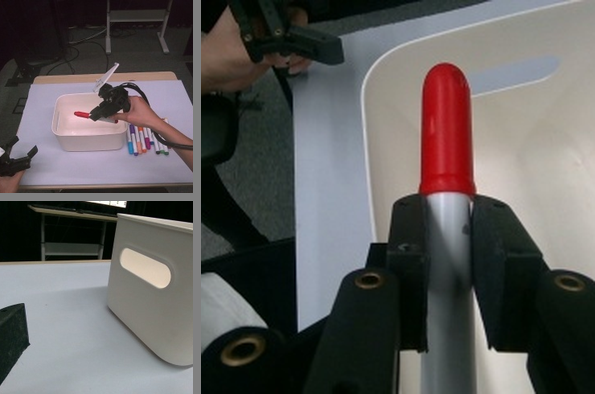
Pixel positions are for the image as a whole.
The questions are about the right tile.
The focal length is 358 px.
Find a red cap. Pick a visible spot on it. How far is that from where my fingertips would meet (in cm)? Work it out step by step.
Where the fingertips would meet: at (441, 218), depth ≈ 11.2 cm
Red cap: at (446, 133), depth ≈ 12.0 cm
Forward = object depth − fingertip depth = 12.0 − 11.2 = 0.8 cm
Right of the fingertips ≈ 0.3 cm
Down from the fingertips ≈ -2.8 cm
Straight-line distance = √(forward² + right² + down²) = √(0.8² + 0.3² + (-2.8)²) = 2.9 cm
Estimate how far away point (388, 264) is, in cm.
7.6
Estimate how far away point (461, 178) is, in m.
0.111
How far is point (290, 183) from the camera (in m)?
1.194
